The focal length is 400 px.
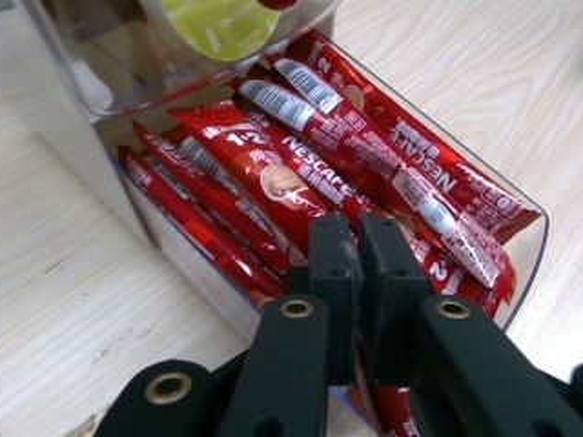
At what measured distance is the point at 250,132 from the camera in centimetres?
13.9

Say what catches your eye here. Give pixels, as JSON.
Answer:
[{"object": "clear tray", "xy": [532, 239]}]

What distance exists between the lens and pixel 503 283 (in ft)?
0.465

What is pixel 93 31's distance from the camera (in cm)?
11.1

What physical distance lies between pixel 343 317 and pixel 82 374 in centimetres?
15.7

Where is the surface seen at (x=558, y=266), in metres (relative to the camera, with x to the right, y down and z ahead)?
(0.159, 0.029, 0.224)

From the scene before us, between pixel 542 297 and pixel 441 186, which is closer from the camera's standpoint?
pixel 441 186

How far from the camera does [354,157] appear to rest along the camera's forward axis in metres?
0.161

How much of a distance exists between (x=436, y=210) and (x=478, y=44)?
28.9cm

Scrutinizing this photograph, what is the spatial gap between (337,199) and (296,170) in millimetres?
22

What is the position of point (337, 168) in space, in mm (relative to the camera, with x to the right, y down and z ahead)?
(20, -22, 171)

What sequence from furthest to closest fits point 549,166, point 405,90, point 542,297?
point 405,90 → point 549,166 → point 542,297

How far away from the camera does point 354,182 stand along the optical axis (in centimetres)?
17.2

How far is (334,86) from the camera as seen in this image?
191mm

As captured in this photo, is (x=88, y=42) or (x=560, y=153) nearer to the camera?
(x=88, y=42)

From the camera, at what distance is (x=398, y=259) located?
0.267 feet

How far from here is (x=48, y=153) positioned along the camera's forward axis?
0.843ft

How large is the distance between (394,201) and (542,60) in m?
0.296
